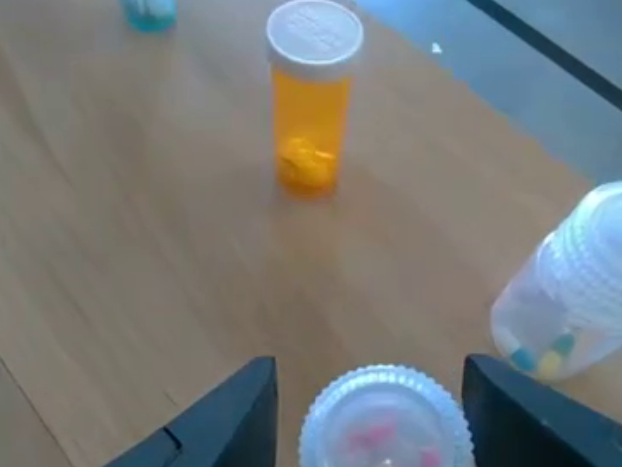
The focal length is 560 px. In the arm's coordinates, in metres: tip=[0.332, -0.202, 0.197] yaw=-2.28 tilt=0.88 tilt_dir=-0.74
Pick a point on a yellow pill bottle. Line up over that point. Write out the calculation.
Yellow pill bottle: pixel (312, 30)
Spot straight below the gripper: (355, 446)
Gap right in the image ≈ -0.015 m
Gap up in the image ≈ 0.093 m
Image right, in the arm's axes = (cos(yaw), sin(yaw)) = (cos(-2.28), sin(-2.28)) = (-0.651, -0.759)
Image up, in the arm's axes = (-sin(yaw), cos(yaw)) = (0.759, -0.651)
Move = gap right × image right + gap up × image up = -0.015 × (-0.651, -0.759) + 0.093 × (0.759, -0.651) = (0.080, -0.049) m
Goal = tip + move = (0.332, -0.202) + (0.080, -0.049) = (0.412, -0.251) m
Distance to move = √(0.080² + (-0.049)²) = 0.094 m
Lined up before the move (within 0.02 m)? 0.094 ≥ 0.02, so no
